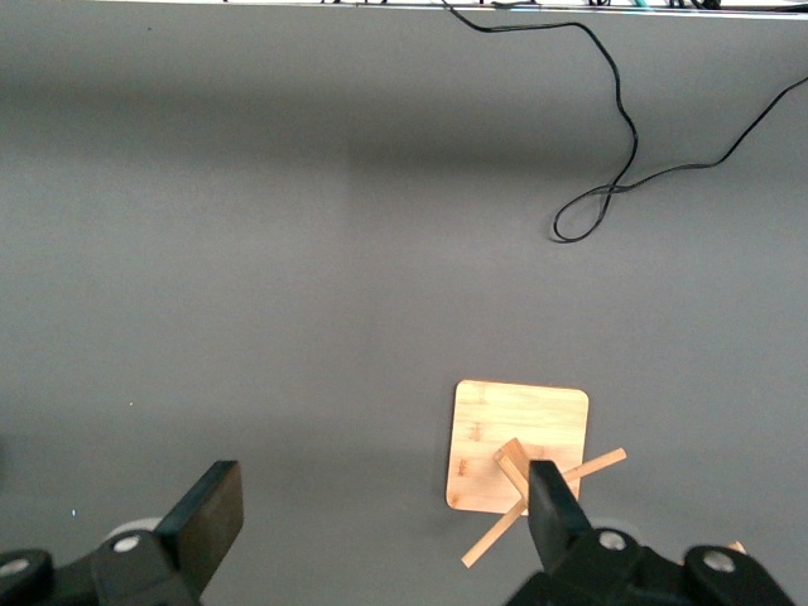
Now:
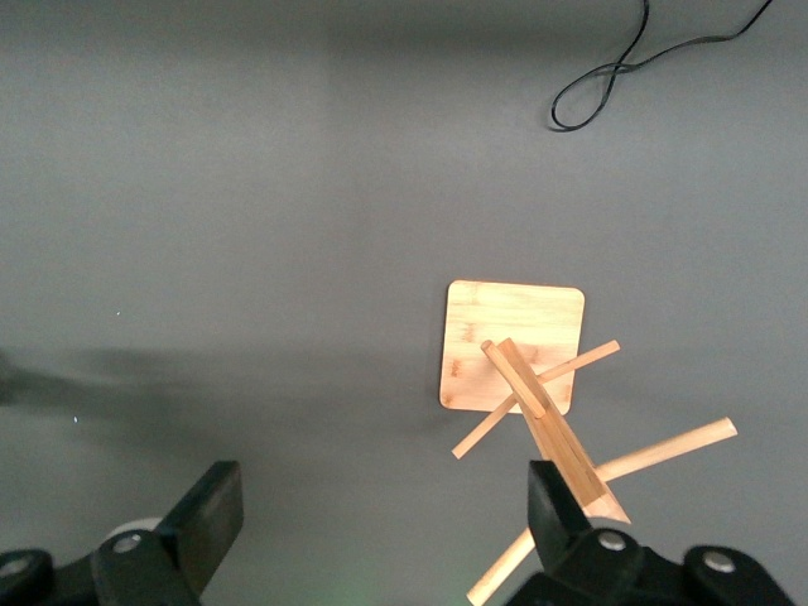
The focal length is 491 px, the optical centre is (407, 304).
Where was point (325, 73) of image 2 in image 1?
[345, 186]
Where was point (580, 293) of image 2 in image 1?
[584, 395]
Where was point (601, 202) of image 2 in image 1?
[602, 308]
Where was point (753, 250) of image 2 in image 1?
[749, 356]
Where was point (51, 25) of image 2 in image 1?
[102, 141]
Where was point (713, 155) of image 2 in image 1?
[705, 267]
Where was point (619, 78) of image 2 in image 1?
[614, 197]
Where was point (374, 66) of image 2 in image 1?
[390, 181]
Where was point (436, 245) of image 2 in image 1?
[444, 345]
